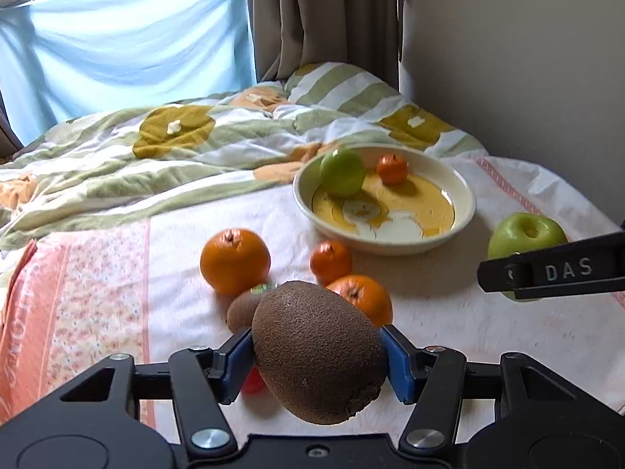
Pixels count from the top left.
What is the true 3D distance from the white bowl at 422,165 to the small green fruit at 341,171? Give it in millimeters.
119
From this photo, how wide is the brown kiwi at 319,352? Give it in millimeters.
46
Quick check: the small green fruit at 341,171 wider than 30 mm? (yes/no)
Yes.
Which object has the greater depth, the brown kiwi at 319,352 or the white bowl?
white bowl
